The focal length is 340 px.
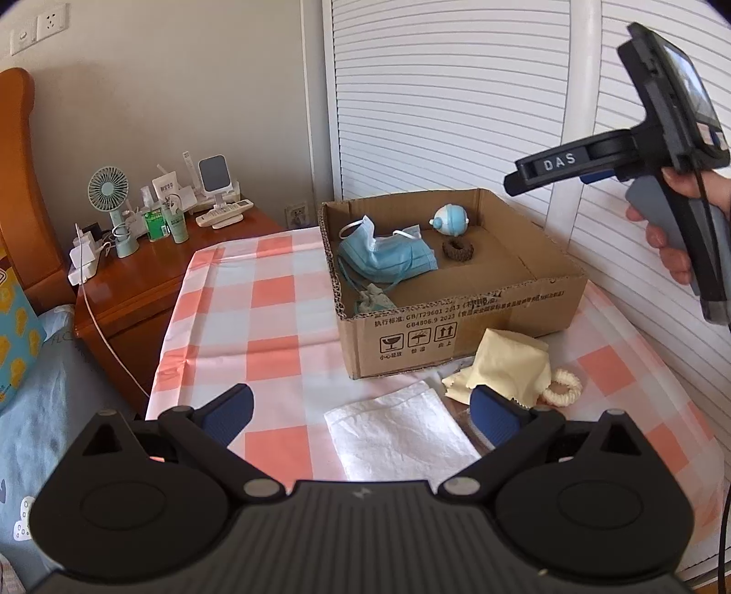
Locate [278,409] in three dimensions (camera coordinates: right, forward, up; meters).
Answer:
(-0.074, 0.289, -0.091)

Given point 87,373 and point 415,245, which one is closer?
point 415,245

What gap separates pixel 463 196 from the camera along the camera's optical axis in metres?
0.482

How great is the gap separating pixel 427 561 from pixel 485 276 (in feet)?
1.275

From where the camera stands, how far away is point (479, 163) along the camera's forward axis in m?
0.612

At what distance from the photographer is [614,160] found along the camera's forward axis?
0.144m

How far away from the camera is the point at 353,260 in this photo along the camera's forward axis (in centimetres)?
40.5

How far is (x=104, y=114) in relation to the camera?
583mm

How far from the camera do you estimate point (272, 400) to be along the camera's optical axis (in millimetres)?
297

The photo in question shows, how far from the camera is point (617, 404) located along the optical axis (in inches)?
9.98

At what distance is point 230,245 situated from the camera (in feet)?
1.725

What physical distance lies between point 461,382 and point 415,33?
717 mm

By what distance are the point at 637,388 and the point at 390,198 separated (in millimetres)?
400

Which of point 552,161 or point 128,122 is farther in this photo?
point 128,122

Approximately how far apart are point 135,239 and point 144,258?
0.286ft

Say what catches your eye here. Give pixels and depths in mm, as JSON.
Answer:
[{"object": "cream scrunchie", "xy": [564, 389], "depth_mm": 280}, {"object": "wooden nightstand", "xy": [151, 270], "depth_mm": 588}, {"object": "small fan", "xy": [108, 188], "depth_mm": 563}, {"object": "white folded cloth", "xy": [398, 434], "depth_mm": 256}, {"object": "desk", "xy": [274, 293], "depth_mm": 418}, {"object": "crumpled yellow cloth", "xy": [507, 361], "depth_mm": 264}]

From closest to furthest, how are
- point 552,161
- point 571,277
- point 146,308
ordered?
1. point 552,161
2. point 571,277
3. point 146,308

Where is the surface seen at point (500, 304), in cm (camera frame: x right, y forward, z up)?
(12.3, 28.3, 0.2)
